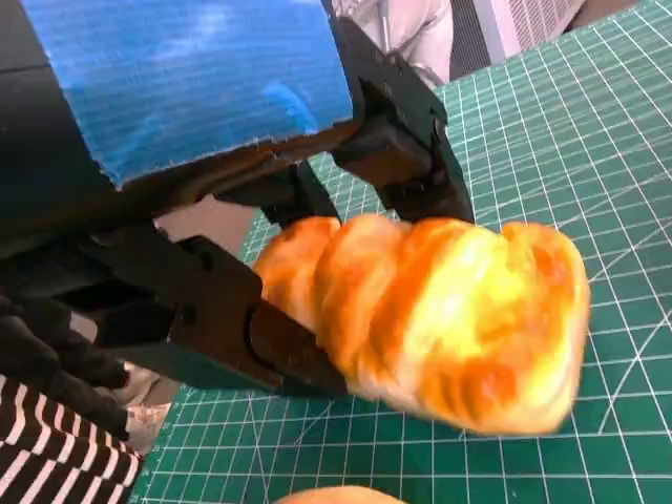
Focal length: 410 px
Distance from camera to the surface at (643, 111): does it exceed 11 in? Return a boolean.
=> false
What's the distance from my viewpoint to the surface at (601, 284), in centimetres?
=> Estimated at 13.1 cm.
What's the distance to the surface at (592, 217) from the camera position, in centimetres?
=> I'd estimate 14.9 cm.
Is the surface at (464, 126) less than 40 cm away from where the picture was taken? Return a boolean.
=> true
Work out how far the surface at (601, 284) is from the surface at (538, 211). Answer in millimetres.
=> ~43 mm
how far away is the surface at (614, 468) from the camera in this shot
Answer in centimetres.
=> It's roughly 10.1 cm from the lens.
